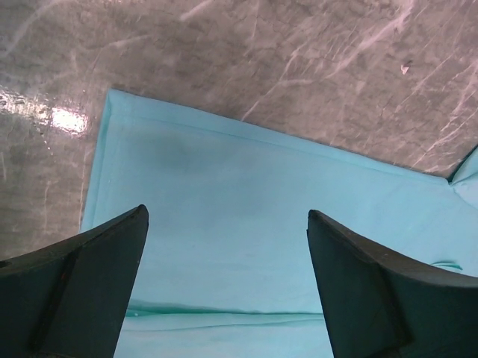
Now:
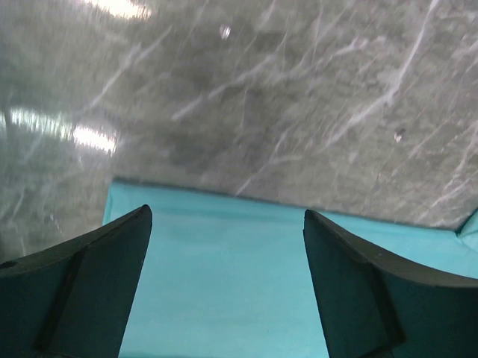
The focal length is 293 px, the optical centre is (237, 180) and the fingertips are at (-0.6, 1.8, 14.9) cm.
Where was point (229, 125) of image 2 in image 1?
[240, 35]
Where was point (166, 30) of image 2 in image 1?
out of view
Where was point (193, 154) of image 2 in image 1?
[201, 65]
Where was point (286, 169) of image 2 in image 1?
[295, 94]
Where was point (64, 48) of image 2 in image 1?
out of view
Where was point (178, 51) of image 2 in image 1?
out of view
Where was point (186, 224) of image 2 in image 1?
[189, 150]
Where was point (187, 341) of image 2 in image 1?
[186, 288]
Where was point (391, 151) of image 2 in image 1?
[397, 84]
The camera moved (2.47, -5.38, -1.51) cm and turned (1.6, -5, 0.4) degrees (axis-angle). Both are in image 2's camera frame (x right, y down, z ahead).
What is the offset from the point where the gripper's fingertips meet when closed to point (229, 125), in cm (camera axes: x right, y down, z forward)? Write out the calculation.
Match in image 1: (240, 35)
Lens distortion: small
Without the rotation = (240, 35) rotated by (-1.6, 5, -0.4) degrees = (264, 44)
Disparity in y = 44 − 125 = -81 px
Pixels from centre = 44 − 180 = -136 px
Depth = (focal length × move down − pixels from centre × move ahead) ÷ disparity = (293 × (-5.38) − (-136) × (-1.51)) ÷ (-81) = (-1576.34 − 205.36) ÷ (-81) = -1781.7 ÷ (-81) = 22.0 cm
Right of the camera = (x − centre x) × depth ÷ focal length = (229 − 237) × 22.0 ÷ 293 = -0.6 cm
Down from the camera = (y − centre y) × depth ÷ focal length = (125 − 180) × 22.0 ÷ 293 = -4.1 cm
Offset = (right, down, depth) − fingertips = (-0.6, -4.1, 22.0) − (-0.6, 1.8, 14.9) = (0.0, -5.9, 7.1) cm
If I closed now, would that point be between the fingertips? no
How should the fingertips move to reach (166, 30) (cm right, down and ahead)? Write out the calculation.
Match in image 1: out of view, so can't triangulate
Estimated depth ≈ 18.0 cm
Right of the camera ≈ -4.5 cm
Down from the camera ≈ -9.4 cm
Offset = (right, down, depth) − fingertips = (-4.5, -9.4, 18.0) − (-0.6, 1.8, 14.9) = (-3.9, -11.2, 3.1) cm
If I closed now, would that point be between the fingertips? no
